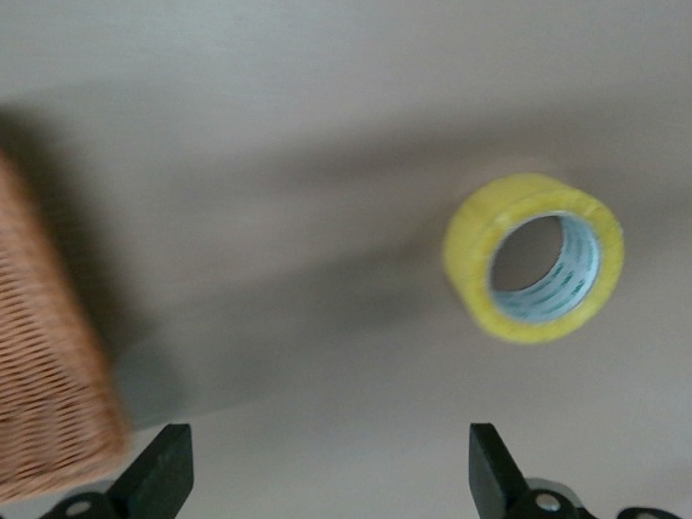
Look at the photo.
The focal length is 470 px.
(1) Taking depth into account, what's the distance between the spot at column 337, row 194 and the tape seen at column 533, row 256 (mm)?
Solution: 156 mm.
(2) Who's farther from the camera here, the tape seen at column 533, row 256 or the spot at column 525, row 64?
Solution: The tape seen at column 533, row 256.
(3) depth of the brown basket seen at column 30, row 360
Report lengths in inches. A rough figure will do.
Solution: 13 in.
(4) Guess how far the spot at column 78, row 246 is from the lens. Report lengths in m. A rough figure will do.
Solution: 0.31 m.
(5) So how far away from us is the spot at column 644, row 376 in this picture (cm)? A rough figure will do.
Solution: 40 cm.
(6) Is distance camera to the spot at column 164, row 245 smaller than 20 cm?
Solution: No.
